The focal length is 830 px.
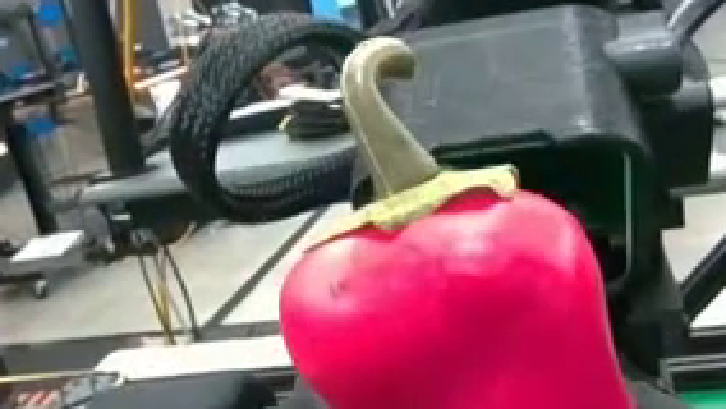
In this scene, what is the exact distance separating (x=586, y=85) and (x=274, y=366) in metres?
0.64

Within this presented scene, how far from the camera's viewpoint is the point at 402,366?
0.280 ft

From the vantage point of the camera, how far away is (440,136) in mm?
133

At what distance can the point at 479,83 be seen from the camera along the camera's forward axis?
14.0 cm

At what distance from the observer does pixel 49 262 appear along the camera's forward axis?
159.47 inches

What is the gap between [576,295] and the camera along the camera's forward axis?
3.38 inches

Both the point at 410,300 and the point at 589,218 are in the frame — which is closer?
the point at 410,300

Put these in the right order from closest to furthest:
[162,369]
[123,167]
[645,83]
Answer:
[645,83] < [162,369] < [123,167]

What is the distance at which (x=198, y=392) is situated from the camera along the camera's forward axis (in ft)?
0.54

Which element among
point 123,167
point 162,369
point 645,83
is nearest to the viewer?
point 645,83

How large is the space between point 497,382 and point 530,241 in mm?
15

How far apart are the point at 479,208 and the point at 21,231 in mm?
4743

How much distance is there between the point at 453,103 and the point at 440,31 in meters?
0.02

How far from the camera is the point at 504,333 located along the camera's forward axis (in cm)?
8.4

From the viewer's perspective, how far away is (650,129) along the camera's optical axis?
149 mm

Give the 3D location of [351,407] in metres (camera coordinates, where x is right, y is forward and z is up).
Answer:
(-0.001, 0.088, -0.022)

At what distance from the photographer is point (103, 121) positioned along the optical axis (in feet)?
3.57

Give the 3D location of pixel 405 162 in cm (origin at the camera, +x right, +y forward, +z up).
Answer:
(0.5, 10.1, 0.5)

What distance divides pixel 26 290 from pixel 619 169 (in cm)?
423.1

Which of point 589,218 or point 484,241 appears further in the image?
point 589,218

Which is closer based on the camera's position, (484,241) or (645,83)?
(484,241)

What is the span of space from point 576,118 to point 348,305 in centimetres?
5.9

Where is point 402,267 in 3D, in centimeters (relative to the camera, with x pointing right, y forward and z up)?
(0.4, 8.7, -0.7)
